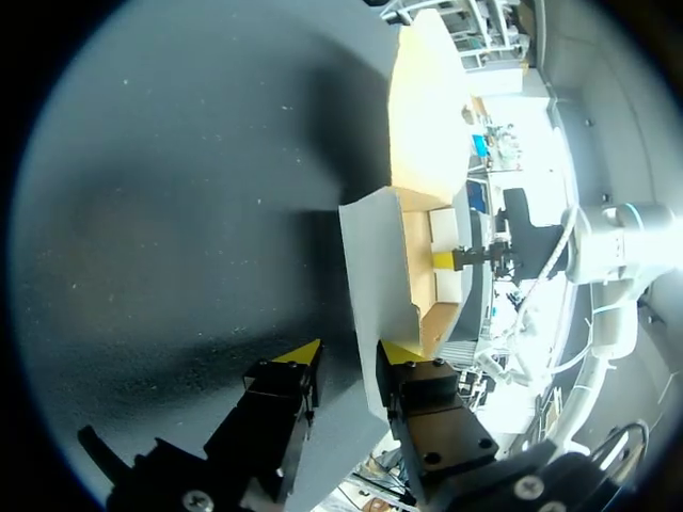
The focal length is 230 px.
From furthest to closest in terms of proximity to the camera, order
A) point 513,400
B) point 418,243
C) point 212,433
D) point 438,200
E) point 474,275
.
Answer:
1. point 513,400
2. point 474,275
3. point 418,243
4. point 438,200
5. point 212,433

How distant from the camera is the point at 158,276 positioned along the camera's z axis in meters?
0.065

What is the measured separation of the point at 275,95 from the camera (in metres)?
0.103

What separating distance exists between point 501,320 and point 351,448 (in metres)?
4.191

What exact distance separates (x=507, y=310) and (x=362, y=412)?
412.7 cm

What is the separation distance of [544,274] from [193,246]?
315 millimetres

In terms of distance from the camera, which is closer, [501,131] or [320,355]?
[320,355]

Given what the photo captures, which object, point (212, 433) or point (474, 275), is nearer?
point (212, 433)

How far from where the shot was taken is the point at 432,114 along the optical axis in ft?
0.429

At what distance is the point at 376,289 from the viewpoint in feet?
0.389

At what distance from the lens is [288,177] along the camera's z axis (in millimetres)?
117

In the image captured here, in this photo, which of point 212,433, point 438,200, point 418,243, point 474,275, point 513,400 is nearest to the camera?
point 212,433

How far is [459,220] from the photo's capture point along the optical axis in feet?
1.640

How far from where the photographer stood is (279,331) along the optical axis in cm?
11.3

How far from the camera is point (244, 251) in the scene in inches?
3.87

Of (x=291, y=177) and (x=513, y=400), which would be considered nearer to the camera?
(x=291, y=177)

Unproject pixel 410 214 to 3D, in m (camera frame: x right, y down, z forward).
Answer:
(0.067, -0.055, 0.245)

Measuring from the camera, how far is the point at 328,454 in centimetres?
13.9

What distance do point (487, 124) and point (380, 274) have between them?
507.3cm

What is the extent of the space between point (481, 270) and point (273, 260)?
119.8cm

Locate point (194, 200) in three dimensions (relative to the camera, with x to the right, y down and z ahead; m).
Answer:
(-0.068, -0.028, 0.077)

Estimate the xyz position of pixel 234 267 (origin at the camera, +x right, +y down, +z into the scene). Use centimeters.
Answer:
(-5.4, 0.2, 9.4)

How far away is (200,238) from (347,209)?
81 mm
